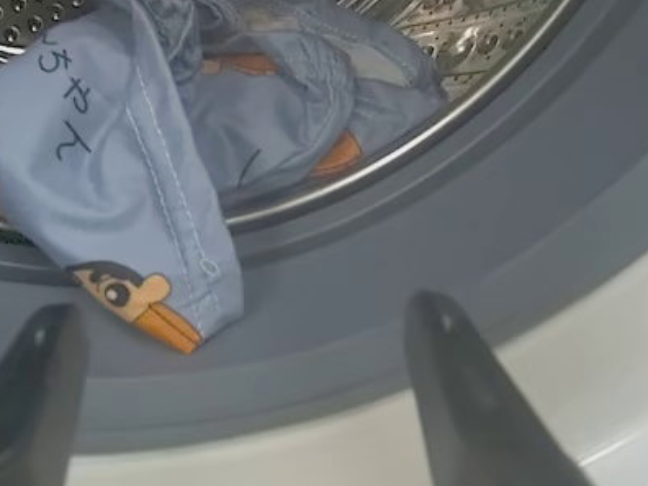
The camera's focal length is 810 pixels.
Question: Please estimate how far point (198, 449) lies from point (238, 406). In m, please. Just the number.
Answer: 0.014

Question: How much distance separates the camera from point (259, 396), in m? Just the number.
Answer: 0.201

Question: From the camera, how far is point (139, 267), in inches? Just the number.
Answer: 7.9

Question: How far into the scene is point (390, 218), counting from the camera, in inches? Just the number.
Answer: 9.6

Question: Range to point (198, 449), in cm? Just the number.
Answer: 19.7

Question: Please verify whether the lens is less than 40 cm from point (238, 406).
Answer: yes

